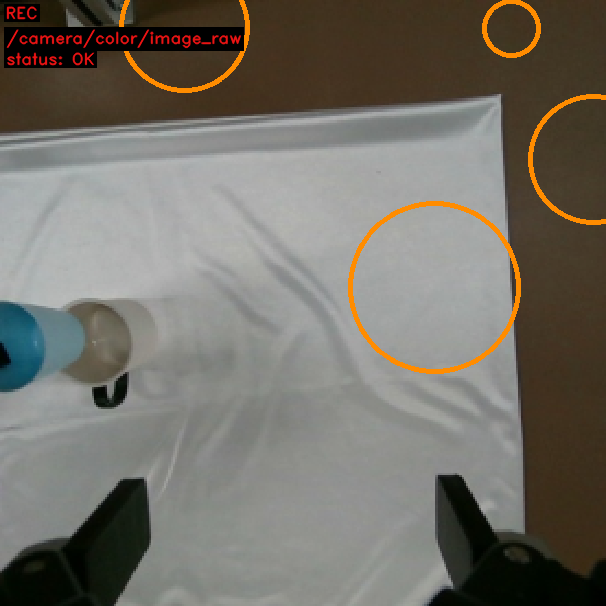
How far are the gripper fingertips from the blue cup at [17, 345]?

30.2 cm

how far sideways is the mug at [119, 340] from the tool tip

left: 20.4 cm

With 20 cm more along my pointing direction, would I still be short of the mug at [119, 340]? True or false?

true

